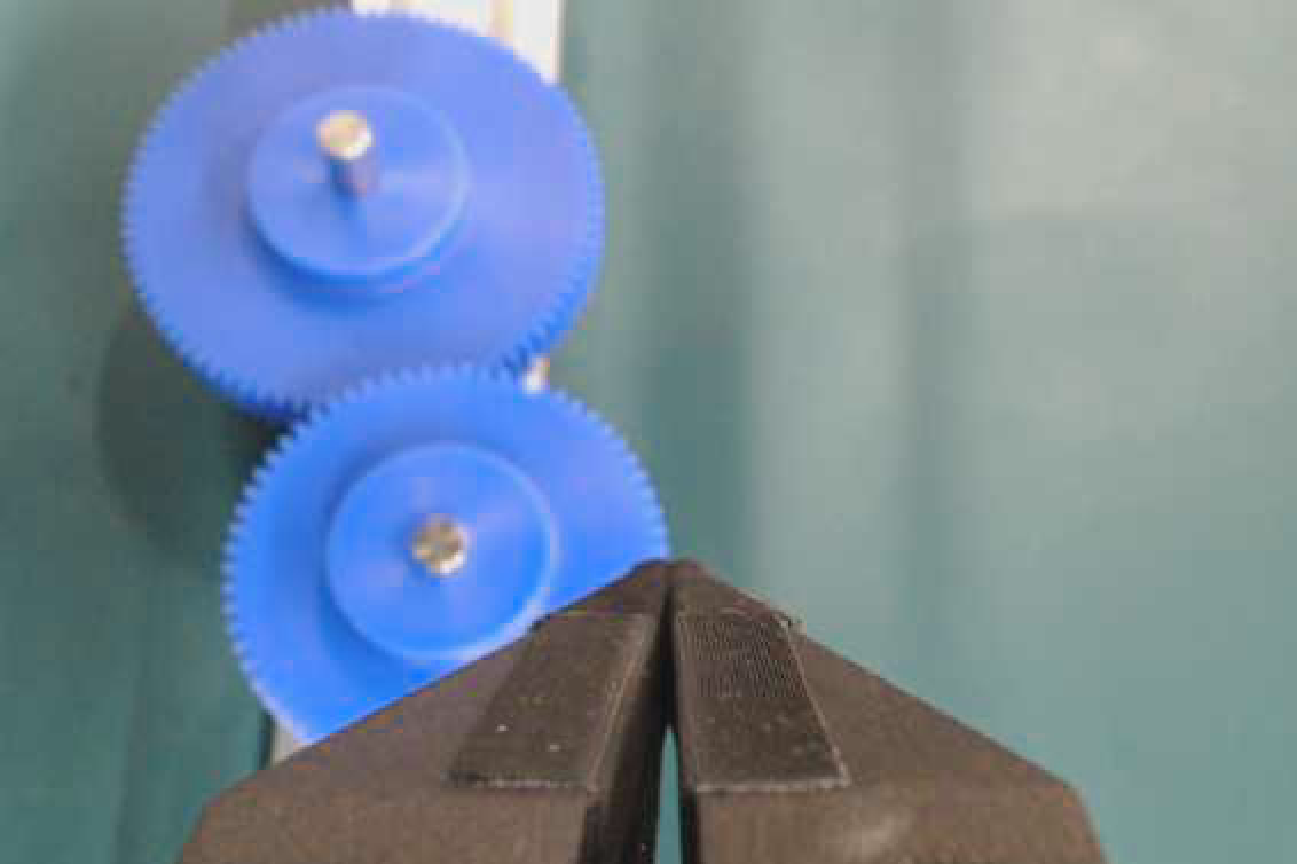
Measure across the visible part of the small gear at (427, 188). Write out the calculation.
Real size: about 12.6 cm
Endpoints: (125, 251), (594, 154)
Apparent size = sqrt((594 - 125)^2 + (251 - 154)^2) = 479 px
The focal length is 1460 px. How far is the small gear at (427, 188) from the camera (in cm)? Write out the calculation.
Depth = focal length * real size / apparent size = 1460 * 12.6 / 479 = 38.4 cm
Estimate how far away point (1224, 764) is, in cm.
38.7
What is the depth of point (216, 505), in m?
0.409
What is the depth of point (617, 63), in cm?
47.8
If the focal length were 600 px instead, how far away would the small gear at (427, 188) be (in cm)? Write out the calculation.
Depth = focal length * real size / apparent size = 600 * 12.6 / 479 = 15.8 cm
